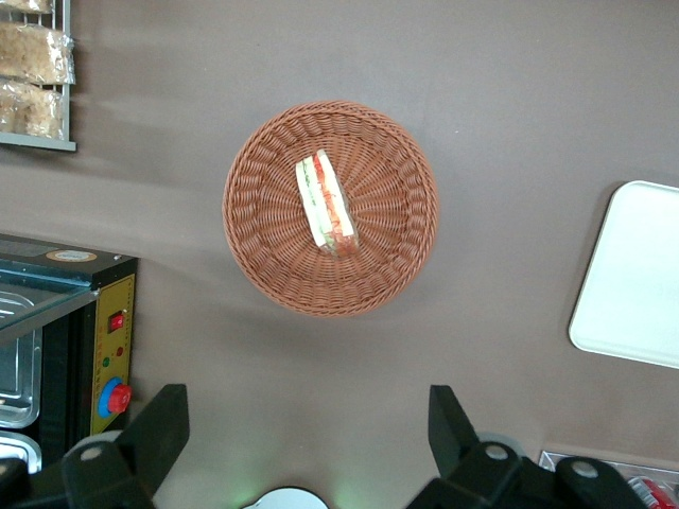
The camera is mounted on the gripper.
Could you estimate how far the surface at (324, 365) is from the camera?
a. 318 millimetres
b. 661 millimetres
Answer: b
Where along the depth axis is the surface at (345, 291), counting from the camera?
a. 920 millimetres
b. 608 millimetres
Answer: b
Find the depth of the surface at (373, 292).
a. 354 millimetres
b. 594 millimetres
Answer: b
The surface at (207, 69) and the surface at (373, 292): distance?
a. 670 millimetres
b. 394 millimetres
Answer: b
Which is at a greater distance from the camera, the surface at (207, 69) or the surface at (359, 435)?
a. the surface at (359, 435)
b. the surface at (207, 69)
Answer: a
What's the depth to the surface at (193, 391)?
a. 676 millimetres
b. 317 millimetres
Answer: a
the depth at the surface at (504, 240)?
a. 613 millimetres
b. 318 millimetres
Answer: a
